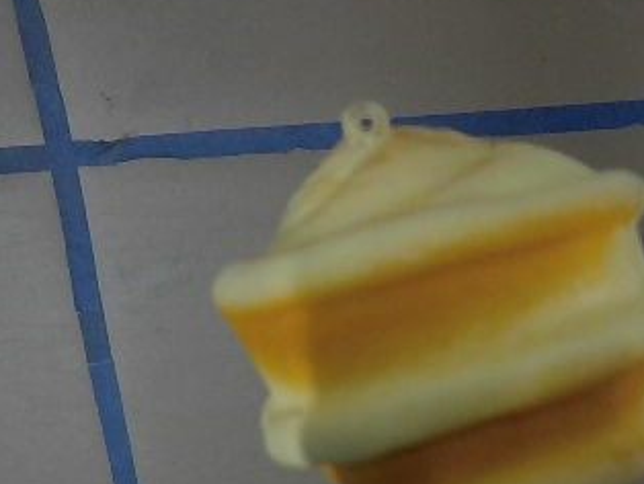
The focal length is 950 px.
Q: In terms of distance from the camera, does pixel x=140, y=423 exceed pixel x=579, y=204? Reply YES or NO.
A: YES
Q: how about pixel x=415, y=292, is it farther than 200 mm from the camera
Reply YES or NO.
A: NO
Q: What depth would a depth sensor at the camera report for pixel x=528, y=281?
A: Its depth is about 112 mm.
